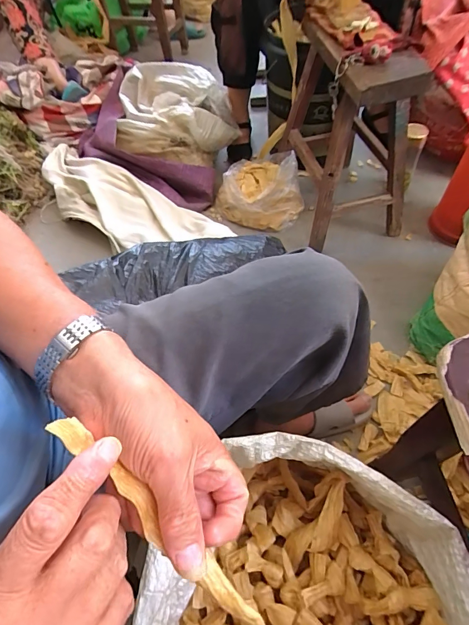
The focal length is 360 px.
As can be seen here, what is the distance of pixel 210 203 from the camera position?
1.139 m

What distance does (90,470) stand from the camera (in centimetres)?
18.4

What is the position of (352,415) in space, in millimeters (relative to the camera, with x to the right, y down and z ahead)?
(236, 205, 728)

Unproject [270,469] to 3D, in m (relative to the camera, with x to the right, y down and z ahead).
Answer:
(0.052, 0.224, 0.521)

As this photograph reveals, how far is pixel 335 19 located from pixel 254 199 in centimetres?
43.6

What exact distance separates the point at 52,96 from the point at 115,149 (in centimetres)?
47.2

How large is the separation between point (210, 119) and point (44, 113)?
657 millimetres

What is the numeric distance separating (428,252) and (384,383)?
434 millimetres

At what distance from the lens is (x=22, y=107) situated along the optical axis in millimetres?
1286

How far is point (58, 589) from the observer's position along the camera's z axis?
0.162 meters

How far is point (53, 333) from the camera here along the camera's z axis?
0.250 metres

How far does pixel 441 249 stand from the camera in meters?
1.010

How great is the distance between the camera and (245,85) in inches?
47.68

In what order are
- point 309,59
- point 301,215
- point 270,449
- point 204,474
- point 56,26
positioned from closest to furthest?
point 204,474
point 270,449
point 309,59
point 301,215
point 56,26

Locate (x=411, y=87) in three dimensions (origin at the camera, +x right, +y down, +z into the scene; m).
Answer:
(0.334, -0.424, 0.687)

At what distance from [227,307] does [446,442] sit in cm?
31.1

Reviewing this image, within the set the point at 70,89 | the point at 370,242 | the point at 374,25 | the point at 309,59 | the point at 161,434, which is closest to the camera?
the point at 161,434

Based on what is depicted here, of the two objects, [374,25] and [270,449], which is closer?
[270,449]

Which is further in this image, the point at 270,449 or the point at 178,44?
the point at 178,44

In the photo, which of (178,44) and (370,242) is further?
(178,44)

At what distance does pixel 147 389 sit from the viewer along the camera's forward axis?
0.751 ft

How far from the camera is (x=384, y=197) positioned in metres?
0.936

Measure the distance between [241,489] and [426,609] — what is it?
292 mm
